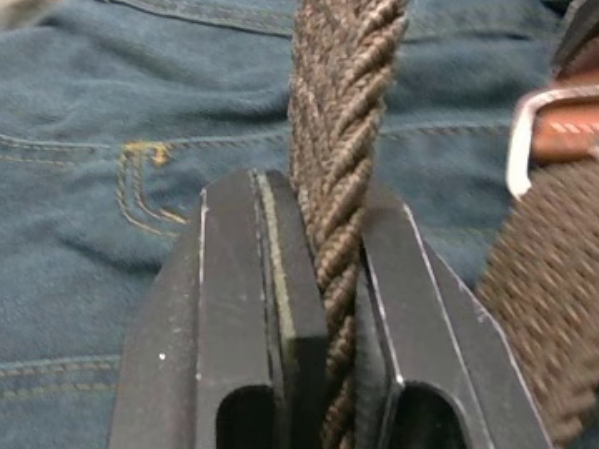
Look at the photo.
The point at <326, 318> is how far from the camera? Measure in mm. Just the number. 65
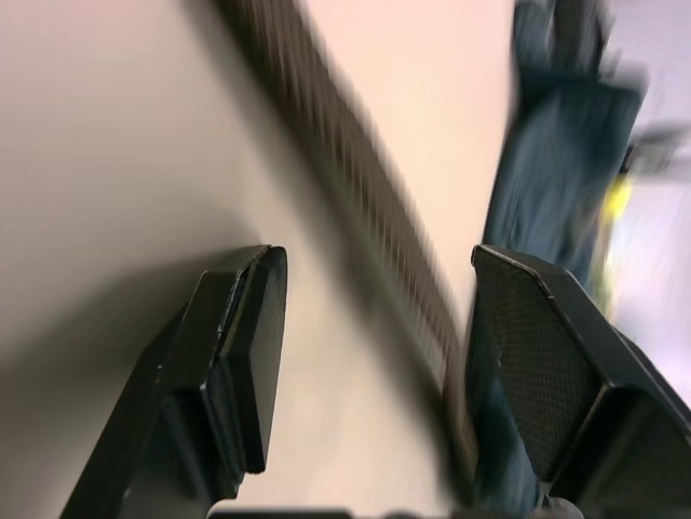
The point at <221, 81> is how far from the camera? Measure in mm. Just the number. 87
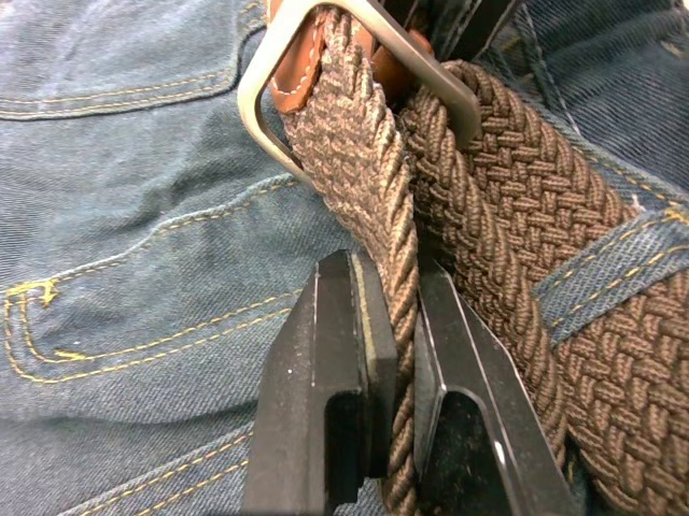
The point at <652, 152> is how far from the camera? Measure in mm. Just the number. 101
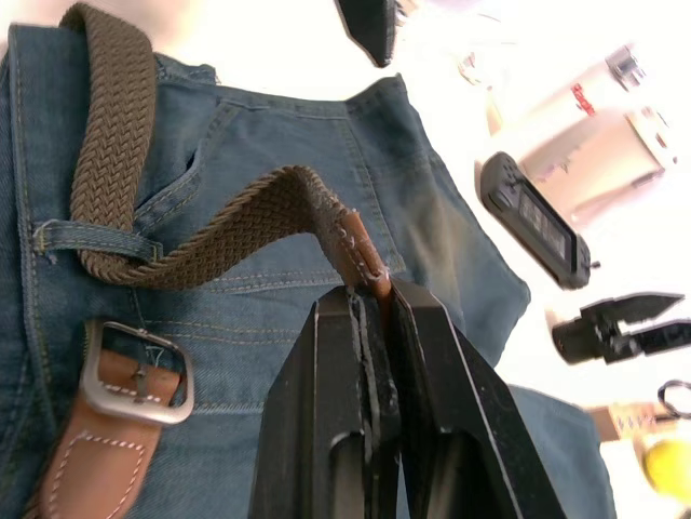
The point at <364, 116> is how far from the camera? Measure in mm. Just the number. 376
